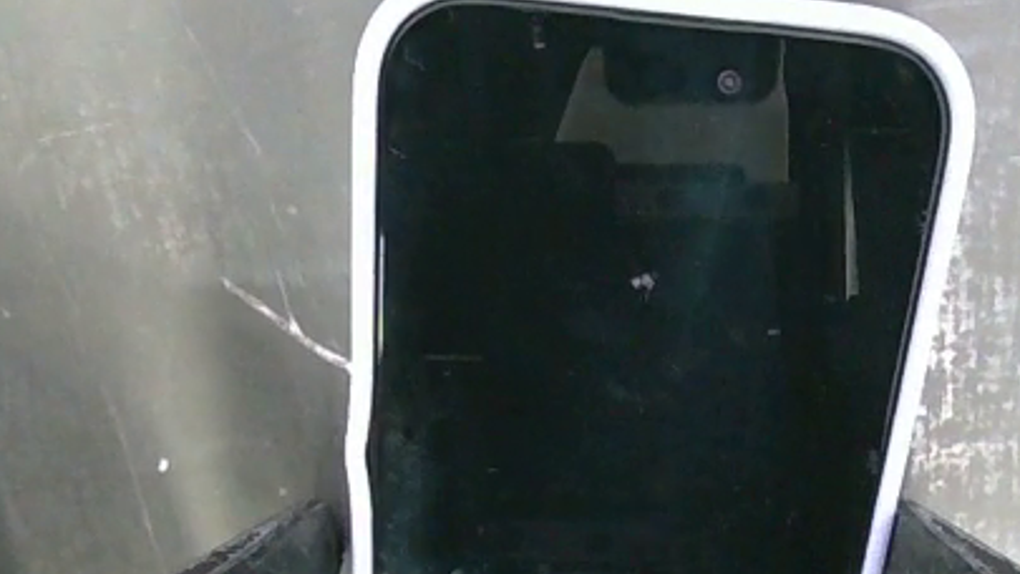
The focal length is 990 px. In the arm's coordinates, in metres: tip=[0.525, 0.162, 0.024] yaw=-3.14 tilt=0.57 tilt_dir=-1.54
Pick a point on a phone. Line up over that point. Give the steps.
Phone: at (643, 451)
Going straight down, the gripper lands at: (604, 517)
Offset right in the picture ≈ 0.005 m
Offset up in the picture ≈ 0.015 m
Picture right, in the arm's axes = (cos(yaw), sin(yaw)) = (cos(-3.14), sin(-3.14)) = (-1.000, -0.002)
Picture up, in the arm's axes = (-sin(yaw), cos(yaw)) = (0.002, -1.000)
Move = offset right × picture right + offset up × picture up = 0.005 × (-1.000, -0.002) + 0.015 × (0.002, -1.000) = (-0.005, -0.015) m
New position = tip + move = (0.525, 0.162) + (-0.005, -0.015) = (0.520, 0.147) m
Distance to move = √((-0.005)² + (-0.015)²) = 0.016 m
Lined up before moving (within 0.02 m)? 0.016 < 0.02, so yes
